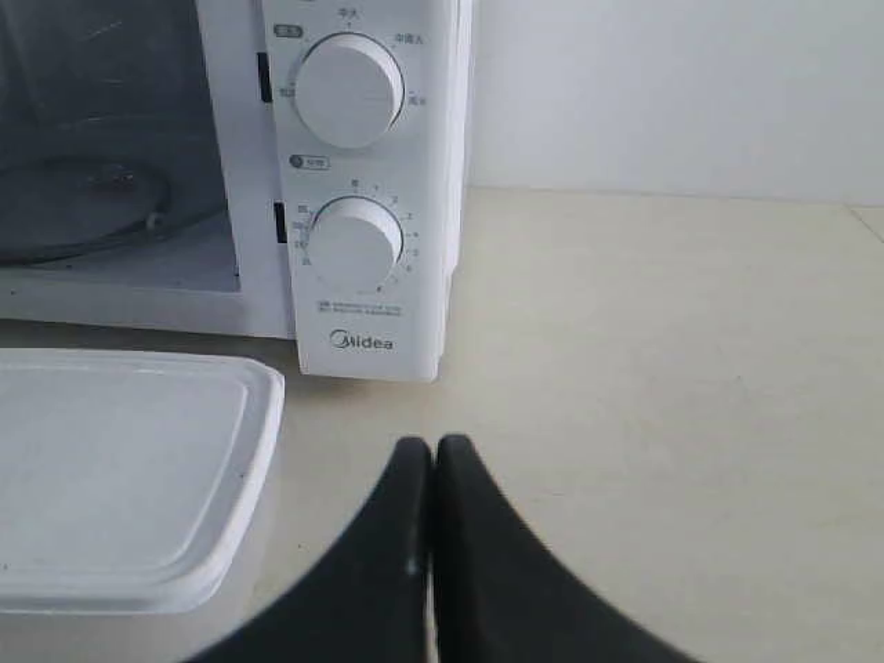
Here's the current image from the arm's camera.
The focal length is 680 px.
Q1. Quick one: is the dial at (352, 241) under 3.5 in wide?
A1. yes

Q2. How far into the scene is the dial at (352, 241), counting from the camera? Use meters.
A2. Looking through the camera, the dial at (352, 241) is about 0.325 m away.

